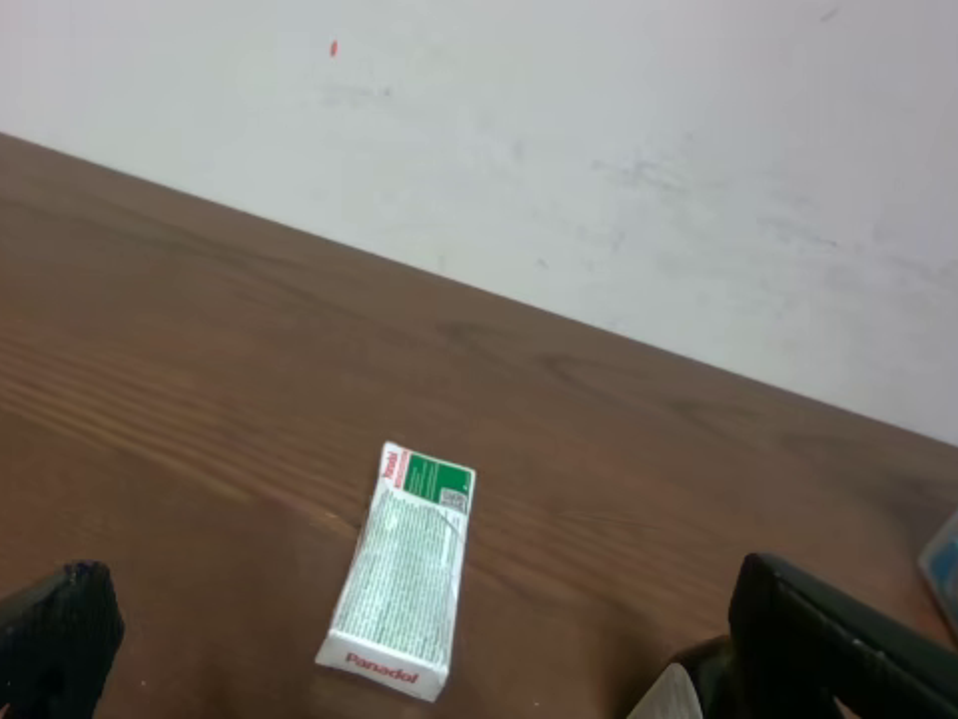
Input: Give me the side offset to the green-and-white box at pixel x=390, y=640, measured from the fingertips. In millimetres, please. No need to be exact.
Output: To be in line with the green-and-white box at pixel x=390, y=640, the fingertips should slide 8 mm to the left.
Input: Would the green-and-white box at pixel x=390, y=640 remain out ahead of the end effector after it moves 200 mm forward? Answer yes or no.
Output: no
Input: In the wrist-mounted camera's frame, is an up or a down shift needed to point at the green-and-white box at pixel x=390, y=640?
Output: For the jaws to point directly at the green-and-white box at pixel x=390, y=640, the camera frame direction is down.
